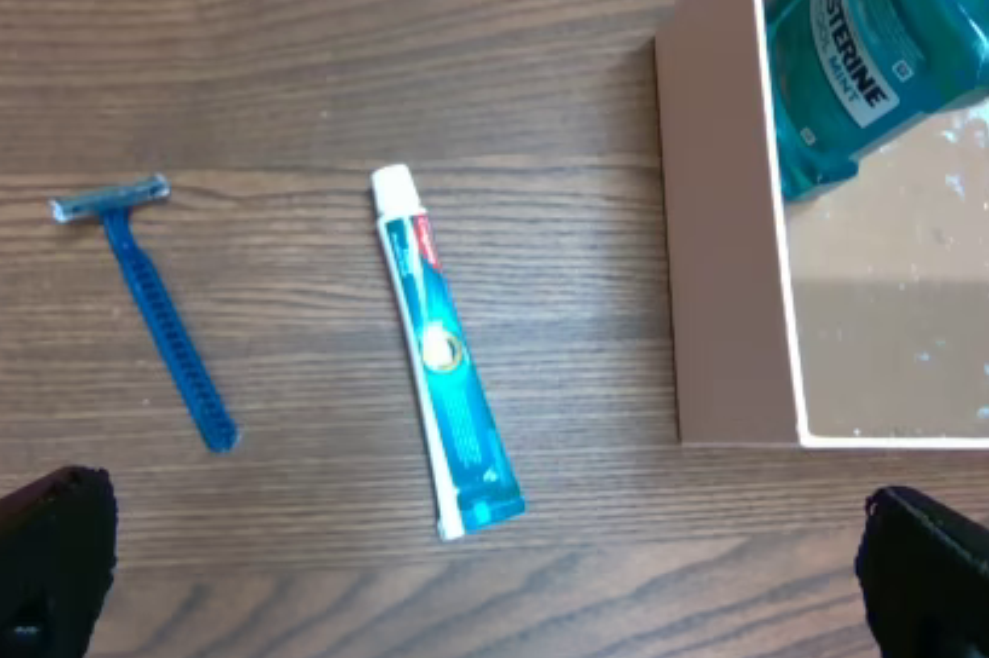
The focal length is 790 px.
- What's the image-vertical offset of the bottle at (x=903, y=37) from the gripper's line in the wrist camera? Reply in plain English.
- Target offset 2.1 cm up.
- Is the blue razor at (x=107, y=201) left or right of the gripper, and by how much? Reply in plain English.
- 14.6 cm to the left or so.
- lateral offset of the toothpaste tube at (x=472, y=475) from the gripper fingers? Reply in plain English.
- 0.3 cm to the left, approximately.
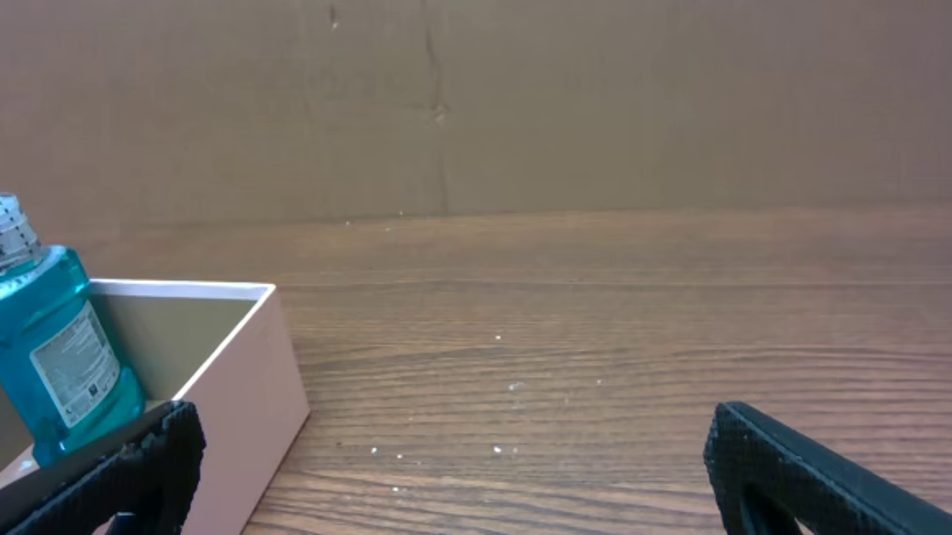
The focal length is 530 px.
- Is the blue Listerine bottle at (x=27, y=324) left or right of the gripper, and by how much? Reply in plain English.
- 22.8 cm to the left or so.
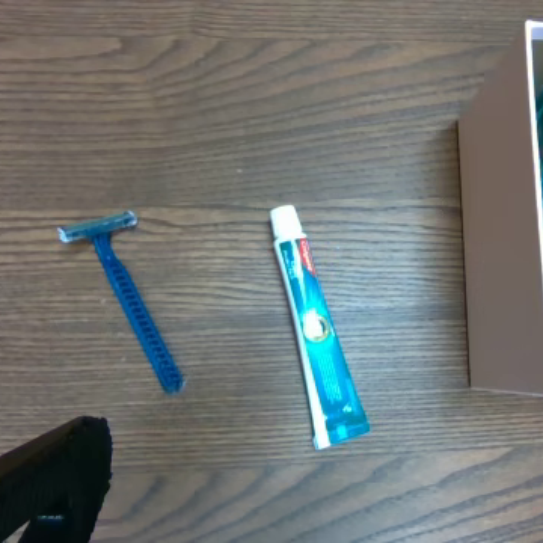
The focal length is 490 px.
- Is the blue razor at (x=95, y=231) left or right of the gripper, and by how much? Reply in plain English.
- 14.4 cm to the left or so.
